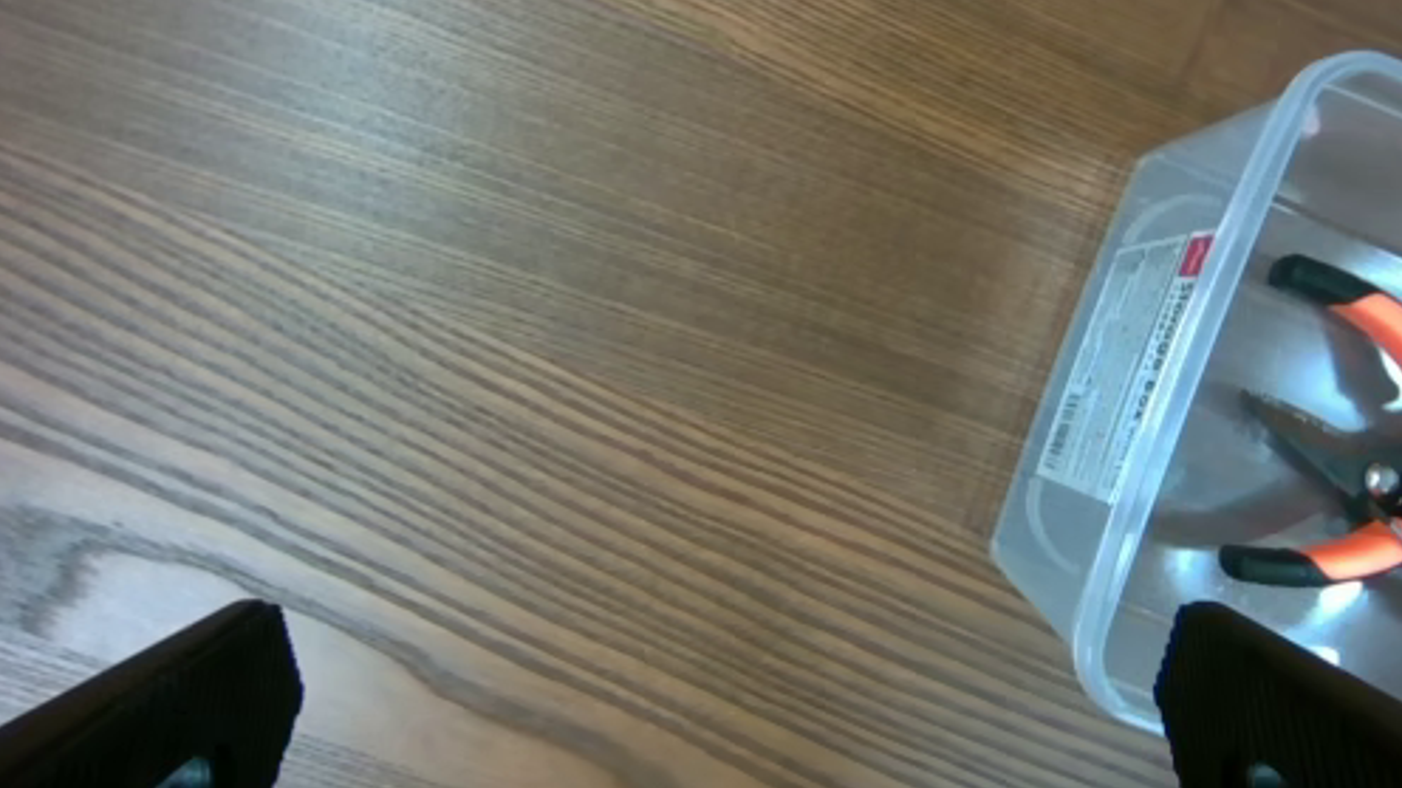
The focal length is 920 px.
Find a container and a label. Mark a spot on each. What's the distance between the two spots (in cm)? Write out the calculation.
Container: at (1372, 125), depth: about 26.1 cm
Label: at (1134, 329), depth: about 26.7 cm
Difference across the image: about 8.9 cm
Depth difference = 26.7 - 26.1 = 0.6 cm
Total distance = sqrt(difference across the image^2 + depth difference^2) = sqrt(8.9^2 + 0.6^2) = 8.9 cm
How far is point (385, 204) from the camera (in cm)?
30.7
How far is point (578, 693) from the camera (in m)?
0.319
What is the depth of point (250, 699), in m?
0.087
